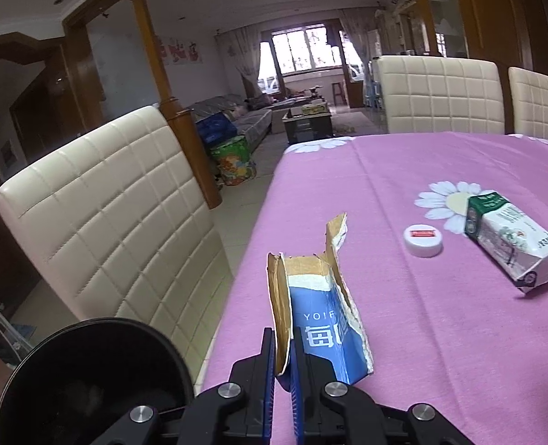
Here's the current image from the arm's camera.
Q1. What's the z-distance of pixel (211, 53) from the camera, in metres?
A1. I'd say 4.678 metres.

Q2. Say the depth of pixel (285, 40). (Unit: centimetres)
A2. Close to 499.6 centimetres.

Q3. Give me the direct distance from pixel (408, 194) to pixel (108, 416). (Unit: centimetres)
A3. ~49.0 centimetres

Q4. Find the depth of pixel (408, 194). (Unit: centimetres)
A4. 34.0 centimetres or so.

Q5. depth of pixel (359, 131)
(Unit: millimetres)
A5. Approximately 3589 millimetres.

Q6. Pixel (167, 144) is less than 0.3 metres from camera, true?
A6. no

